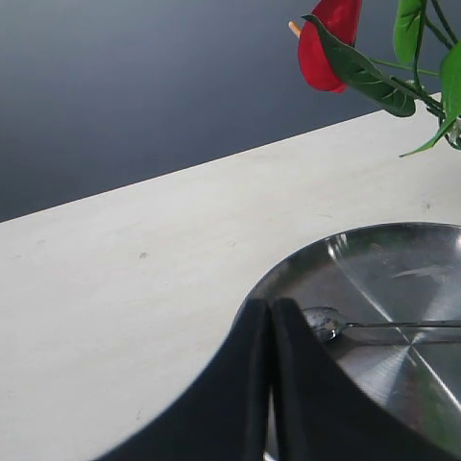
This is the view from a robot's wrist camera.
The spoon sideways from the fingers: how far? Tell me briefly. To line the gripper up with the spoon, it needs to move 0.046 meters right.
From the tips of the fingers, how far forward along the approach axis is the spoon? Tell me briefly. Depth-wise, along the approach, the spoon lies in front of the fingers by 0.209 meters.
